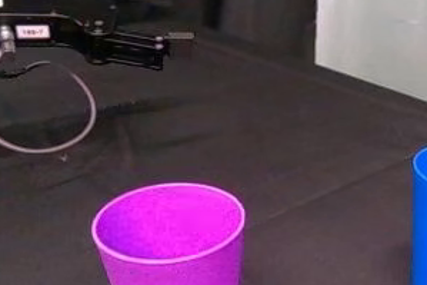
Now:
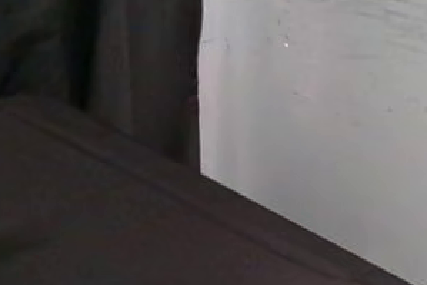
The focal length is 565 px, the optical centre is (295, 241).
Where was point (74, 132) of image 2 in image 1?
[214, 41]
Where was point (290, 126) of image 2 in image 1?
[396, 54]
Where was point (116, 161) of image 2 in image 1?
[253, 58]
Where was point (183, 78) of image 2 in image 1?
[303, 5]
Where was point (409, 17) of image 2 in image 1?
out of view
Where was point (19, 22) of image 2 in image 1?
out of view
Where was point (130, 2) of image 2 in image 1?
out of view
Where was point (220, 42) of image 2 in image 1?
out of view
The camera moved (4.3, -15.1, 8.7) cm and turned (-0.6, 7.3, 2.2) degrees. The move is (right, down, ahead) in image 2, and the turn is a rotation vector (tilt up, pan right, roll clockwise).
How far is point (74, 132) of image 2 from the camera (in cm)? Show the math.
In image 1: (214, 41)
Lens distortion: small
Without the rotation = (214, 41) rotated by (0.6, -7.3, -2.2) degrees = (130, 33)
Parallax in y = 33 - 132 = -99 px
Pixels from centre = 33 - 241 = -208 px
Depth = (focal length * move down - pixels from centre * move ahead) / parallax = (565 * (-15.1) - (-208) * 8.7) / (-99) = (-8531.5 - (-1809.6)) / (-99) = -6721.9 / (-99) = 67.9 cm
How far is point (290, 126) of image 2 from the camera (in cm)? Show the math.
In image 1: (396, 54)
Lens distortion: small
Without the rotation = (396, 54) rotated by (0.6, -7.3, -2.2) degrees = (316, 48)
Parallax in y = 48 - 126 = -78 px
Pixels from centre = 48 - 241 = -193 px
Depth = (focal length * move down - pixels from centre * move ahead) / parallax = (565 * (-15.1) - (-193) * 8.7) / (-78) = (-8531.5 - (-1679.1)) / (-78) = -6852.4 / (-78) = 87.9 cm
